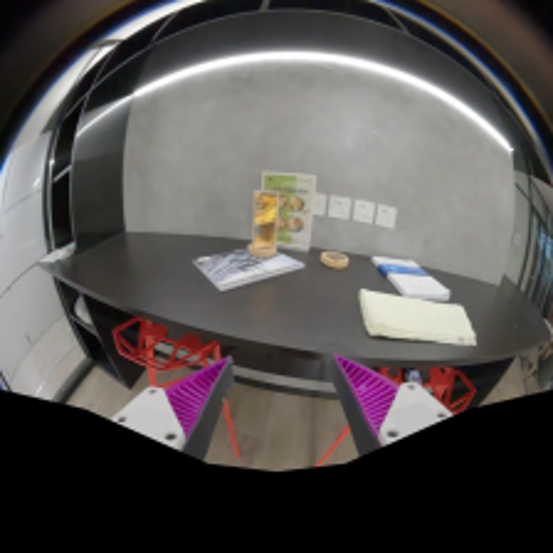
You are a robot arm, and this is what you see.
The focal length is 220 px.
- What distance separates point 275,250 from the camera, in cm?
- 77.7 cm from the camera.
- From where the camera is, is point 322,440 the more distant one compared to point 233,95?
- Yes
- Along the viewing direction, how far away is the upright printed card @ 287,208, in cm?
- 82.1 cm from the camera.
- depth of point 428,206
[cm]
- Estimated at 73.4 cm.
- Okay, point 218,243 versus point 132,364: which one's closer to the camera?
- point 218,243
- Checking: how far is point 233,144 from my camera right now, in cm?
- Close to 79.5 cm.
